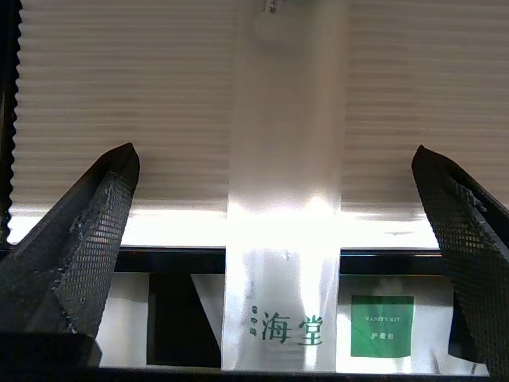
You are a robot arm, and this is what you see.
Q1. In the camera's frame, what displacement brings the green vanity kit label seen at 381,326 to where the long slim packet seen at 284,197 is? Give left/right, up/down and forward/back.
A1. Left by 2.0 inches, up by 2.4 inches, back by 2.1 inches

Q2. Would a finger opening of 0.5 inches be too small for the green vanity kit label? Write 1 for yes and 0 for no.
A2. 1

